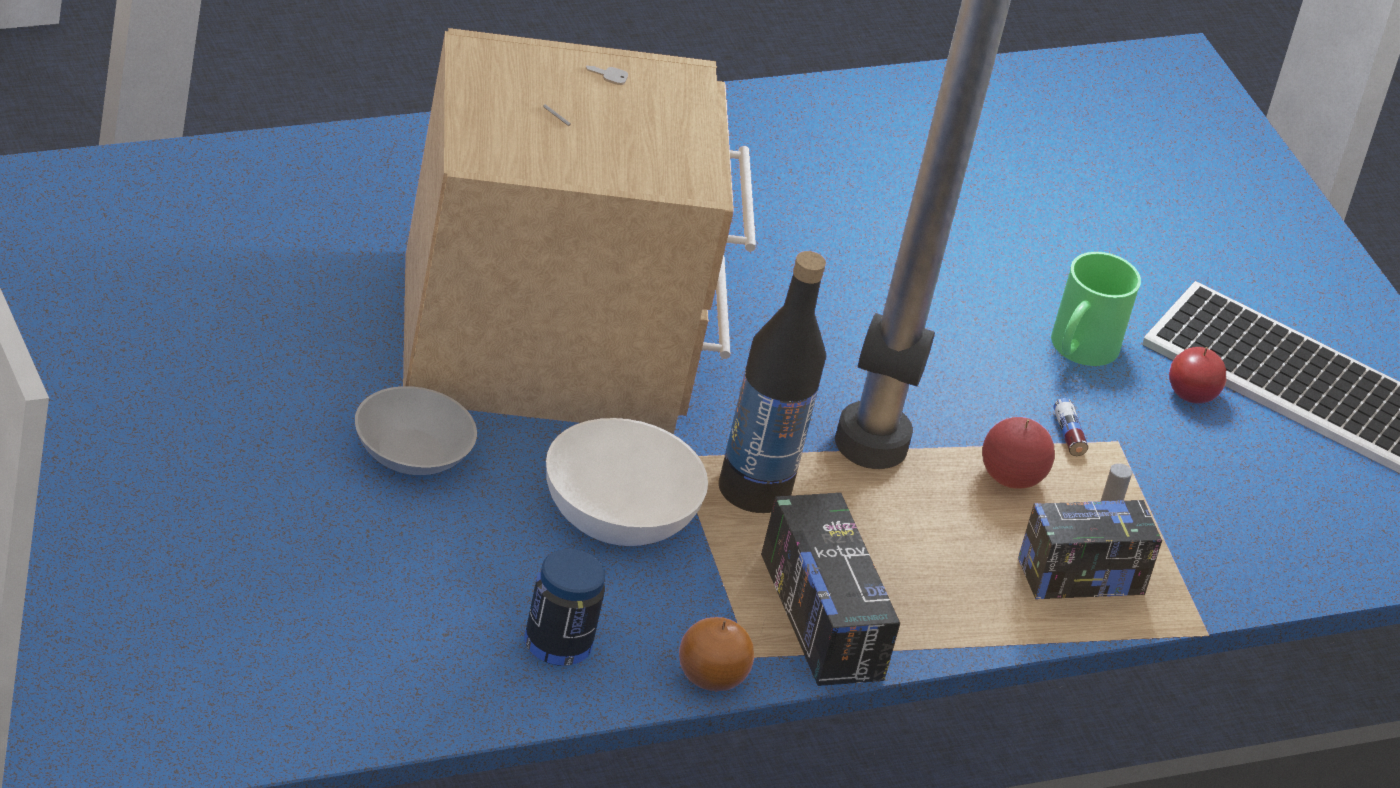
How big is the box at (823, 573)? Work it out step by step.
Real span ≈ 20.9 cm
Edge pixels: (790, 496), (870, 681)
Span in the image = sqrt((870 - 790)^2 + (681 - 496)^2) = 202 px
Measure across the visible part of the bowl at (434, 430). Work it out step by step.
Real span ≈ 12.0 cm
Edge pixels: (357, 430), (476, 430)
Span in the image = 476 - 357 = 119 px
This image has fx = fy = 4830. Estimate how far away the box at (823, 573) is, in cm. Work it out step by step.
Distance = focal length * real span / span in the image = 4830 * 20.9 / 202 = 499.7 cm
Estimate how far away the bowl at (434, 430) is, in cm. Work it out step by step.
Distance = focal length * real span / span in the image = 4830 * 12.0 / 119 = 487.1 cm
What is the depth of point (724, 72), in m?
6.92
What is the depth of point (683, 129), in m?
4.89
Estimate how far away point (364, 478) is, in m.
4.84
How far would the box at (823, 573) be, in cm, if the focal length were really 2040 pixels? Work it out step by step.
Distance = focal length * real span / span in the image = 2040 * 20.9 / 202 = 211.1 cm
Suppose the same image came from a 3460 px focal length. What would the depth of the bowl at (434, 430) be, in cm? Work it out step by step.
Distance = focal length * real span / span in the image = 3460 * 12.0 / 119 = 348.9 cm
